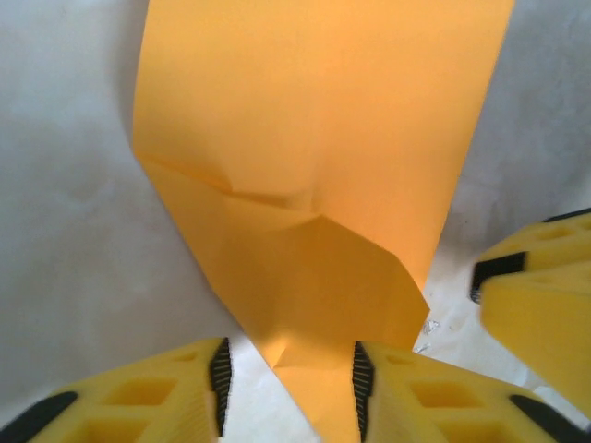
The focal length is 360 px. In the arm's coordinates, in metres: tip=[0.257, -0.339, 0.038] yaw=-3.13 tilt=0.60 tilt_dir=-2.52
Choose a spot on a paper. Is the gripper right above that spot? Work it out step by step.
Paper: pixel (314, 138)
Going straight down, the gripper lands at: (259, 328)
Offset right in the picture ≈ 0.019 m
Offset up in the picture ≈ 0.059 m
Picture right, in the arm's axes = (cos(yaw), sin(yaw)) = (cos(-3.13), sin(-3.13)) = (-1.000, -0.012)
Picture up, in the arm's axes = (-sin(yaw), cos(yaw)) = (0.012, -1.000)
Move = offset right × picture right + offset up × picture up = 0.019 × (-1.000, -0.012) + 0.059 × (0.012, -1.000) = (-0.018, -0.059) m
Target = tip + move = (0.257, -0.339) + (-0.018, -0.059) = (0.239, -0.398) m
Distance to move = √((-0.018)² + (-0.059)²) = 0.062 m
Lined up (within 0.02 m)? 0.062 ≥ 0.02, so no
